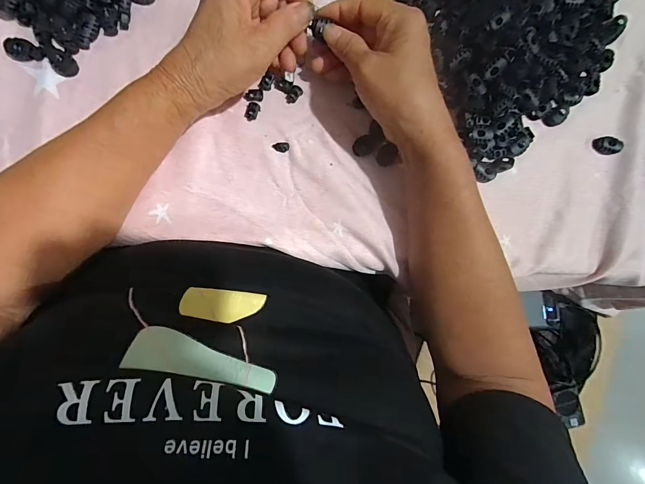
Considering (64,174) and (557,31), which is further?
(557,31)

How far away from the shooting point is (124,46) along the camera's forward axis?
315 mm

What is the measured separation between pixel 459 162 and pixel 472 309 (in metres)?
0.12

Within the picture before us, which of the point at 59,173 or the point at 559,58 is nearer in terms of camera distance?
the point at 59,173

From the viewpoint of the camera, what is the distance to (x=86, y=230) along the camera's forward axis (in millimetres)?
261

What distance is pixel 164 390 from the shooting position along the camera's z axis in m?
0.16

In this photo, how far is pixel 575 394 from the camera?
52.9 centimetres

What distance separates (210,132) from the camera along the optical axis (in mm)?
315

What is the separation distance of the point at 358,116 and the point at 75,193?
24.2 cm

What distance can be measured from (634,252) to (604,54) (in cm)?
20.6

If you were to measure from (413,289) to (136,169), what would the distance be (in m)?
0.26

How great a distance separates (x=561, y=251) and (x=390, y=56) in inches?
9.92

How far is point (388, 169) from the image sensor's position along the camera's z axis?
32.9 centimetres

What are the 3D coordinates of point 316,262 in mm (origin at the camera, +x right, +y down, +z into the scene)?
(-6, 19, 316)

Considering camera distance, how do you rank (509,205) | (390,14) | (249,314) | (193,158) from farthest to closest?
(509,205) > (193,158) > (390,14) > (249,314)

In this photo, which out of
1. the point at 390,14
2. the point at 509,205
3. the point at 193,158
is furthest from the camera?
the point at 509,205

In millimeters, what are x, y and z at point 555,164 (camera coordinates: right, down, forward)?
(236, -79, 353)

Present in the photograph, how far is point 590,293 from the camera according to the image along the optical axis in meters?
0.52

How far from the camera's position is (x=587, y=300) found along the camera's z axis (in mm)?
539

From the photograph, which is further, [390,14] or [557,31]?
[557,31]

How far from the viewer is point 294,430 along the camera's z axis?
0.16 metres

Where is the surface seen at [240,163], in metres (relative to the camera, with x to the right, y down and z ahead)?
(-0.075, -0.072, 0.316)
